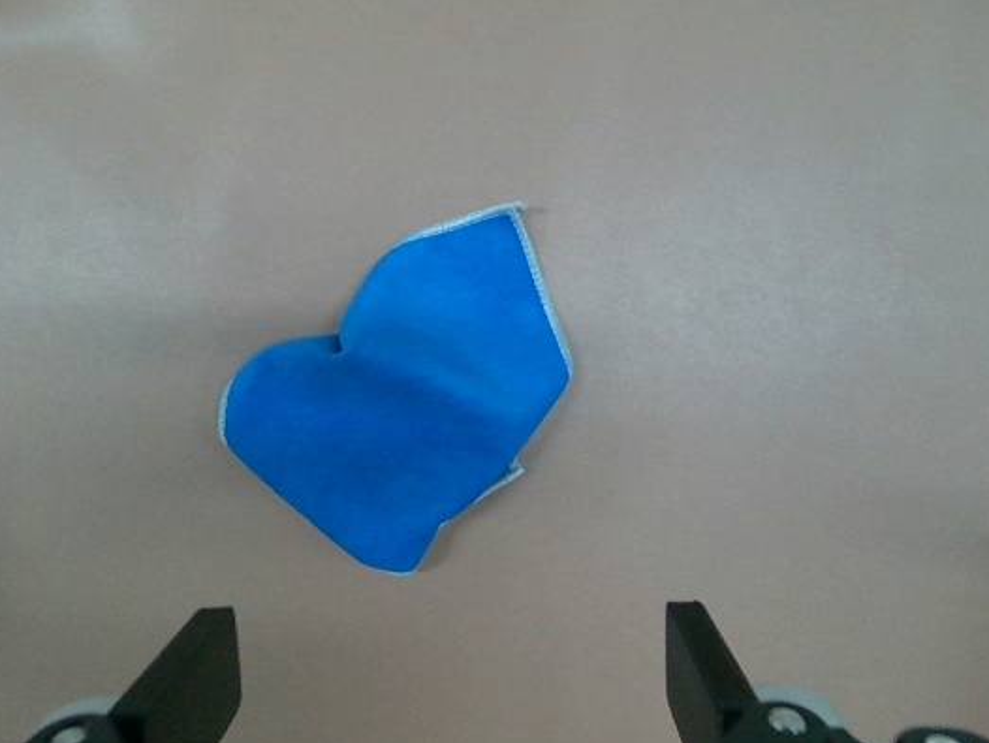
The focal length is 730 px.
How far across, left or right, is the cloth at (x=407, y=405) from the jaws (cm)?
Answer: 4 cm left
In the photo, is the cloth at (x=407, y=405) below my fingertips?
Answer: no
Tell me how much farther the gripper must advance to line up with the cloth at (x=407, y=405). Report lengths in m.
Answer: 0.28 m
